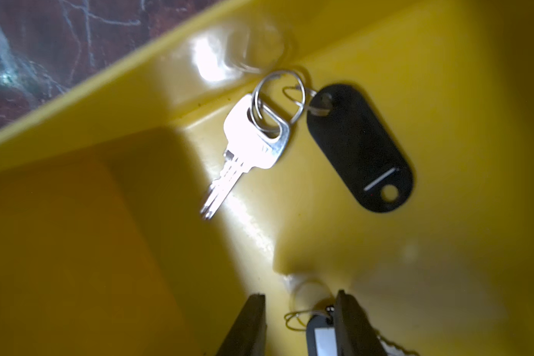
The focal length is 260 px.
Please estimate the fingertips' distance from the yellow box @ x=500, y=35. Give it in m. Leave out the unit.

0.110

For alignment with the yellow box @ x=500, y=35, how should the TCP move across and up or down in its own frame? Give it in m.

right by 0.065, up by 0.083

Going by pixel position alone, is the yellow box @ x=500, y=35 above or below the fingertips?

above

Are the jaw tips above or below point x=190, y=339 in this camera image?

above

